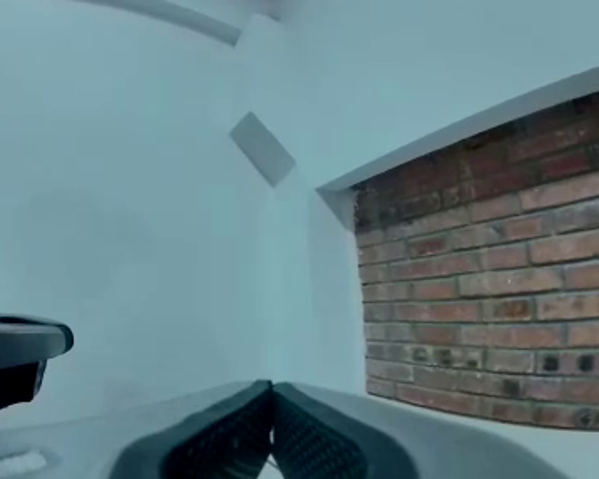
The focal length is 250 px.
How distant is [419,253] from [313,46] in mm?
816

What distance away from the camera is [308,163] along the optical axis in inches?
31.84

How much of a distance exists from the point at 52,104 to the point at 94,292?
539mm

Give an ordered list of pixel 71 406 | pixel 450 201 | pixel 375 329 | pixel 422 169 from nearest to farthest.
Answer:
pixel 71 406 → pixel 450 201 → pixel 422 169 → pixel 375 329

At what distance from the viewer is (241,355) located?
0.671 m

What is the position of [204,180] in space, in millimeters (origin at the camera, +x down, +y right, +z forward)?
(-183, -280, 724)

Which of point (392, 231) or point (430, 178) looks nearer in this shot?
point (430, 178)

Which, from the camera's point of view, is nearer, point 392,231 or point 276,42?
point 392,231

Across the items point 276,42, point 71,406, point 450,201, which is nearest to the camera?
point 71,406

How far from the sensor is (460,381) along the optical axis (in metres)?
0.543

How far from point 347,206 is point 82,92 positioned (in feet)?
2.962

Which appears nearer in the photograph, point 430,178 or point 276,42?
point 430,178

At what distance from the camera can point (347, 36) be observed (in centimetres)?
72.4

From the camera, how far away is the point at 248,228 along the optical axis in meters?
0.785

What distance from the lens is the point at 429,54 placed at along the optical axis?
20.70 inches

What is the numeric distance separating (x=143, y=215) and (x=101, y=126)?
0.290 meters

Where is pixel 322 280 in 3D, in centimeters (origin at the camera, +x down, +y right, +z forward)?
(12.0, 6.8, 74.3)

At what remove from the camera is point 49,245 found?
424mm

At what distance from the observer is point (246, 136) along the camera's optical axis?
793 mm

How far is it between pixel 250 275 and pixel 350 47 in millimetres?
784

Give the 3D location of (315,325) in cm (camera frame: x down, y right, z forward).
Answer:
(24.3, 4.8, 69.3)

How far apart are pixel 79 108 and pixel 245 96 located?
1.651 feet

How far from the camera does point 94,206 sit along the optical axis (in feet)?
1.677
